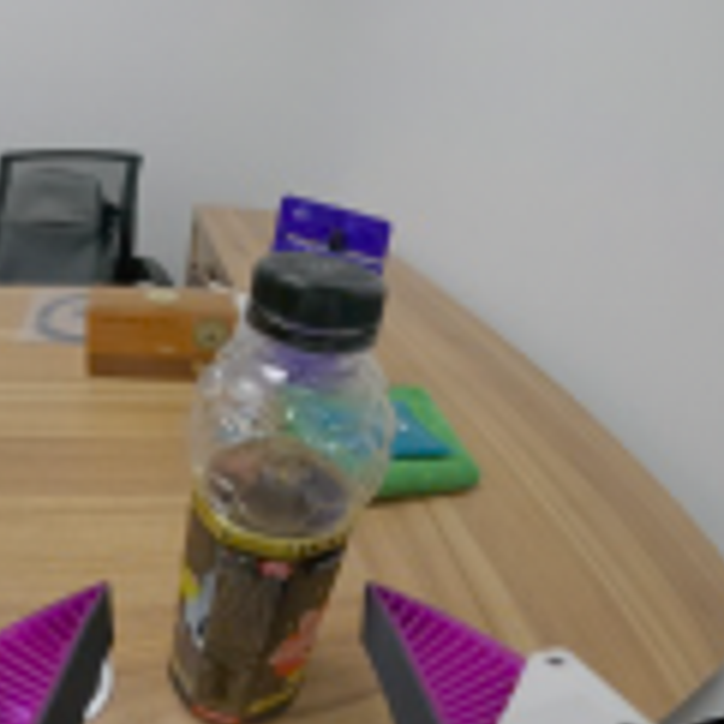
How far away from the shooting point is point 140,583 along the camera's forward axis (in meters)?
0.286

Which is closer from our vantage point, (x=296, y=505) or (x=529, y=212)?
(x=296, y=505)

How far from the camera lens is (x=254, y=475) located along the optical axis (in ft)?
0.511

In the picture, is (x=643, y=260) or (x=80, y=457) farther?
(x=643, y=260)

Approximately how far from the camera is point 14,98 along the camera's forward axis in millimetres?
1313

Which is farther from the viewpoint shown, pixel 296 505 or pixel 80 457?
pixel 80 457

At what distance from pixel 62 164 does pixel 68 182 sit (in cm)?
18.0

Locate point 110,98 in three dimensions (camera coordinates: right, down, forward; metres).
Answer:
(-0.792, -0.920, 1.462)

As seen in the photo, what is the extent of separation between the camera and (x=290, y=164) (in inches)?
71.47

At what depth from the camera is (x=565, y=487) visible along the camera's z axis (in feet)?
1.735

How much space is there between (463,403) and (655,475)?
34.0cm

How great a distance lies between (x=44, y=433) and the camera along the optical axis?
0.386 metres

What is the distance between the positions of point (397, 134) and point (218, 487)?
1340 millimetres

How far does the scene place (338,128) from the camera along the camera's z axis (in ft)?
5.413

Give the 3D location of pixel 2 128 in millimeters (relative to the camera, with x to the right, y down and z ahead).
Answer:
(-1159, -841, 1340)

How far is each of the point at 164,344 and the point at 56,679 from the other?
45.4 centimetres

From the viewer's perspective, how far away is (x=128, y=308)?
1.571ft
